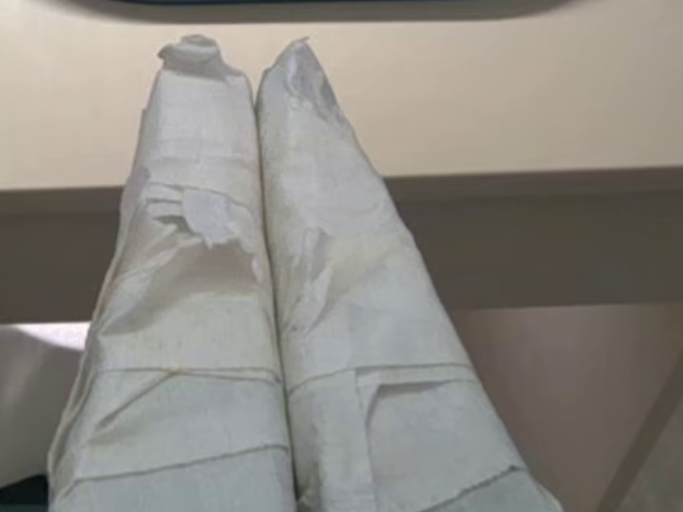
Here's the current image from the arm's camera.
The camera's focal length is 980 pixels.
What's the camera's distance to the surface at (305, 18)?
It's roughly 0.489 m from the lens.
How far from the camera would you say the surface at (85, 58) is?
It's about 0.453 m away.
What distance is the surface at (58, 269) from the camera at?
Looks like 0.435 m.
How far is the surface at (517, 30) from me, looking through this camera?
Depth: 0.499 m.
